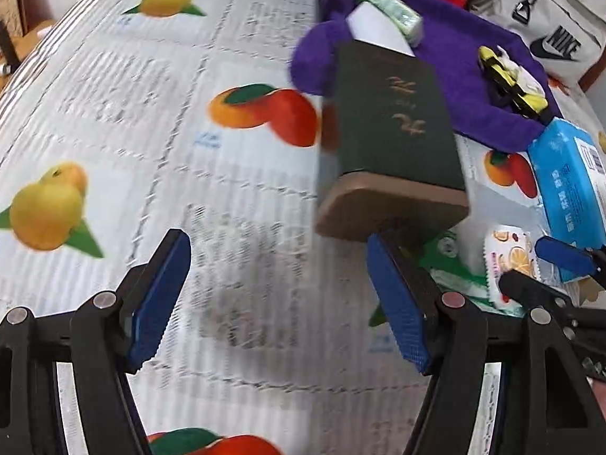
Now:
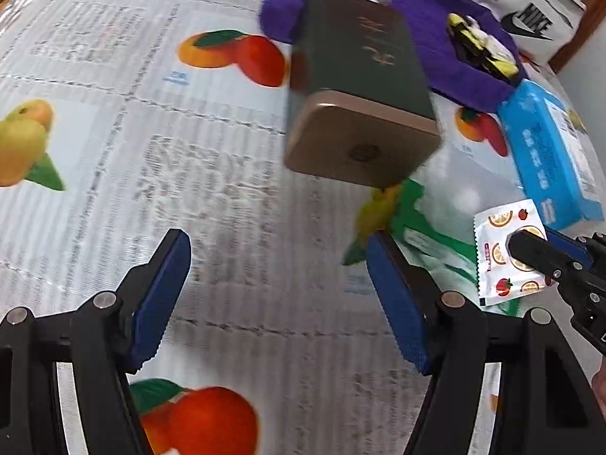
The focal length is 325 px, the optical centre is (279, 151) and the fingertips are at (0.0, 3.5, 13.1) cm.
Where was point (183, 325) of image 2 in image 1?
[220, 384]
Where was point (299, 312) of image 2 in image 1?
[326, 370]
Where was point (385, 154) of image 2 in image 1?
[415, 222]
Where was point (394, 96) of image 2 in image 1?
[424, 172]
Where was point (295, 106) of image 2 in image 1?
[326, 168]
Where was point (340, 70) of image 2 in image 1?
[371, 147]
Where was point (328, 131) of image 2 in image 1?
[359, 209]
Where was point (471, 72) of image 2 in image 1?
[502, 115]
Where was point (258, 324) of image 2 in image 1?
[287, 383]
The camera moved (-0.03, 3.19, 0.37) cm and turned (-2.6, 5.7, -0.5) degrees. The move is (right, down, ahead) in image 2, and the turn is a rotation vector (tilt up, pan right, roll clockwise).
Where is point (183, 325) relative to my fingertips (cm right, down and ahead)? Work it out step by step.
Same point in image 1: (220, 384)
Lens distortion: too large to triangulate
Depth: about 13.2 cm
Right of the camera: about -4.5 cm
Down from the camera: about 8.2 cm
Offset = (right, down, depth) - fingertips = (-4.5, 8.2, 13.2) - (0.0, 3.5, 13.1) = (-4.5, 4.7, 0.1) cm
Between the fingers? no
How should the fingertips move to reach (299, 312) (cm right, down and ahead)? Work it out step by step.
Same point in image 1: (326, 370)
Lens distortion: too large to triangulate
Depth: about 15.0 cm
Right of the camera: about 1.0 cm
Down from the camera: about 8.1 cm
Offset = (right, down, depth) - fingertips = (1.0, 8.1, 15.0) - (0.0, 3.5, 13.1) = (1.0, 4.6, 1.9) cm
Between the fingers? no
